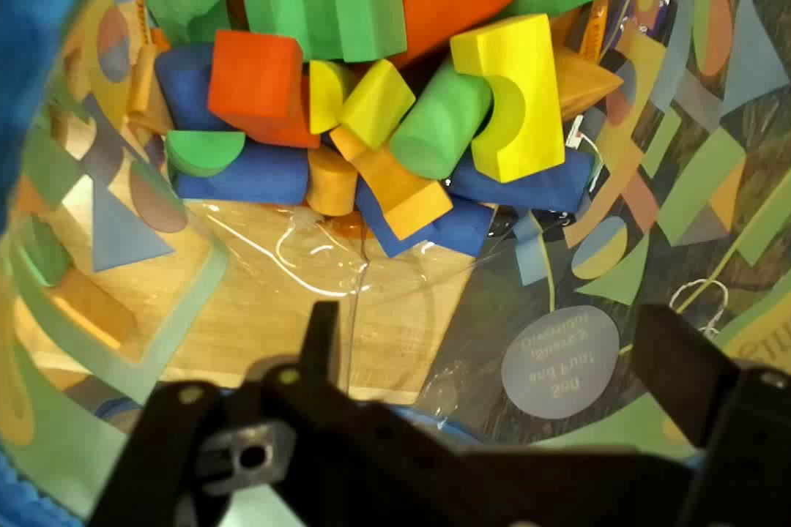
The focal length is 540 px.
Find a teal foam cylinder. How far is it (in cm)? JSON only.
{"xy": [430, 141], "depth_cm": 29.0}
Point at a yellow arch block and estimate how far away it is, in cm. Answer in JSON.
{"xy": [332, 81], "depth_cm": 27.8}
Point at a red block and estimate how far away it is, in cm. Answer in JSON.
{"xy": [258, 97], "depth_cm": 24.4}
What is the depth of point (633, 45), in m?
0.298
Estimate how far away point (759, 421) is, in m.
0.094
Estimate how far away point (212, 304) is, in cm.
43.8
